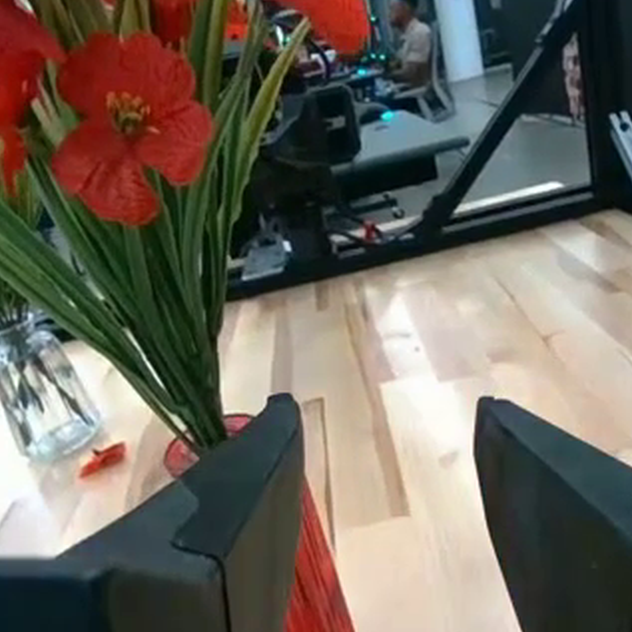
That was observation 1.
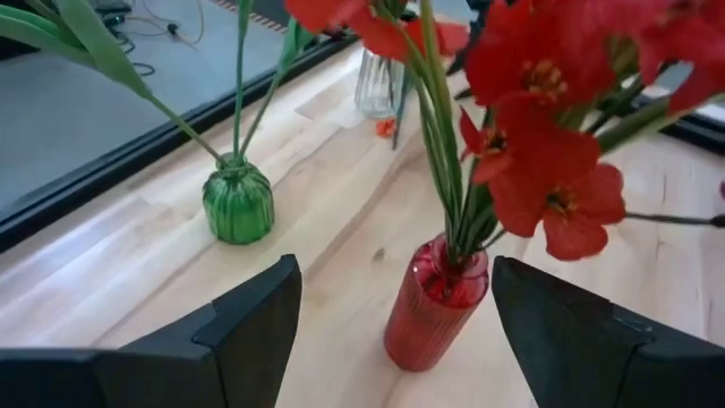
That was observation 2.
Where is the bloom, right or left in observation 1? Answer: left
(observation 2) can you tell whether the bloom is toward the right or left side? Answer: right
